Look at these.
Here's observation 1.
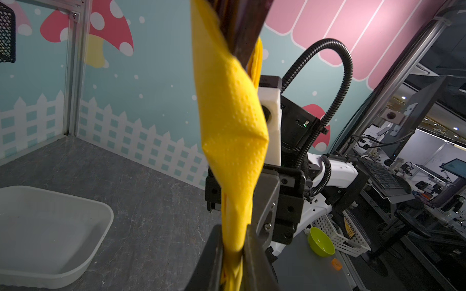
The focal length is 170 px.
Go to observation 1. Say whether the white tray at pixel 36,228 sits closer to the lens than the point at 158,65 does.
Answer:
Yep.
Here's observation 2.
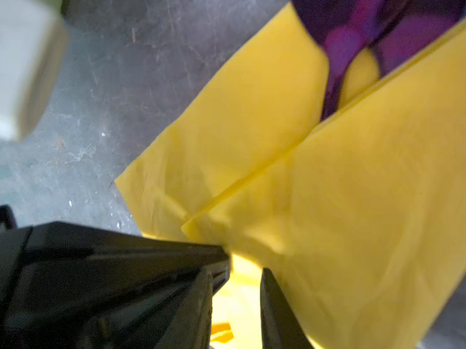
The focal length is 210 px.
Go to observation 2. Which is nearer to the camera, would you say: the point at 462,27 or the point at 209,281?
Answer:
The point at 462,27.
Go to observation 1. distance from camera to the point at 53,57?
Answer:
52.6 centimetres.
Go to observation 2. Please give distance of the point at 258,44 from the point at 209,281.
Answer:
8.9 centimetres.
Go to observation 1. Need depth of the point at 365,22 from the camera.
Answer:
52.7 centimetres.
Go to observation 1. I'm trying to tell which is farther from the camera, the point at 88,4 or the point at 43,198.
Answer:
The point at 88,4.
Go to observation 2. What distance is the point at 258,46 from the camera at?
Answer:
7.7 centimetres.
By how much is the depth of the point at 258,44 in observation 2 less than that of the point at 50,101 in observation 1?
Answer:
50.1 centimetres.
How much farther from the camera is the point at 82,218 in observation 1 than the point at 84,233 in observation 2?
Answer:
36.8 centimetres.
